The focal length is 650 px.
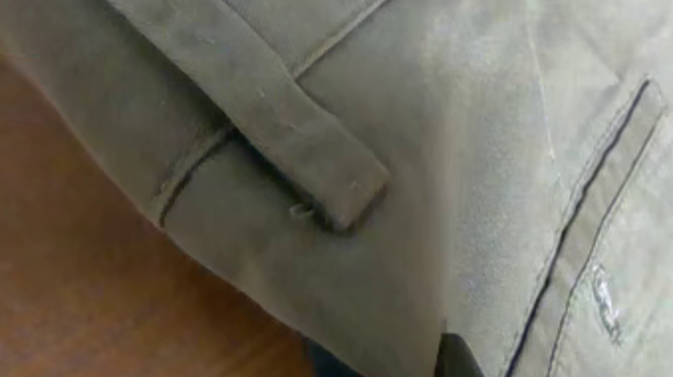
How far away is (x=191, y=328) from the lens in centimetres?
19.8

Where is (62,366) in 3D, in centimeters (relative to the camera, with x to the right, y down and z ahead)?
(-7.3, 4.8, 18.7)

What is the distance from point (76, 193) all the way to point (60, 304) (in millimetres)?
31

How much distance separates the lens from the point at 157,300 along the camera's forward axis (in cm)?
19.7

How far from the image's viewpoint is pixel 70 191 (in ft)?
0.64

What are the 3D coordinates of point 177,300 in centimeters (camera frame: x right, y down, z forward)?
(-4.6, 3.3, 19.8)

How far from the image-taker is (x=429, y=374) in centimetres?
8.0

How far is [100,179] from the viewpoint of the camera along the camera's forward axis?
0.20 meters

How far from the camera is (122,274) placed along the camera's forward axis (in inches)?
7.70

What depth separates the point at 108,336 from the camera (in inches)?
7.55

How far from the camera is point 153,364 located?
0.19 metres

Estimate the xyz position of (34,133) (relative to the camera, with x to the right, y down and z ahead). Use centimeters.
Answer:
(-8.5, -1.6, 19.5)

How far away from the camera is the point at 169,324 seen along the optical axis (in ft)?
0.65
